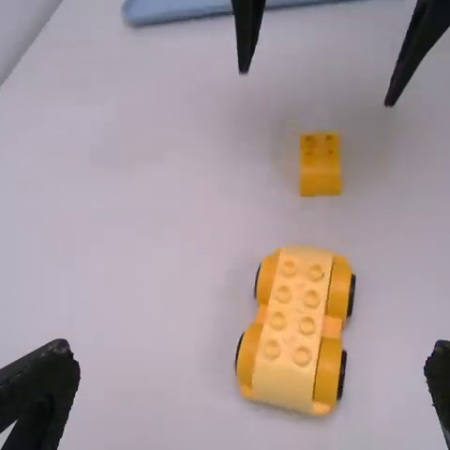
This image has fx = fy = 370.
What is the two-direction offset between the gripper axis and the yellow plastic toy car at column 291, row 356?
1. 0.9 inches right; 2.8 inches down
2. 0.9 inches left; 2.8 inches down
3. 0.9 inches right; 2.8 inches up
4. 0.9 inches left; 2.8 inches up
1. 0.9 inches right; 2.8 inches down
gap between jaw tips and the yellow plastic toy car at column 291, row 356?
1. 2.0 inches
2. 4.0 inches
2. 4.0 inches
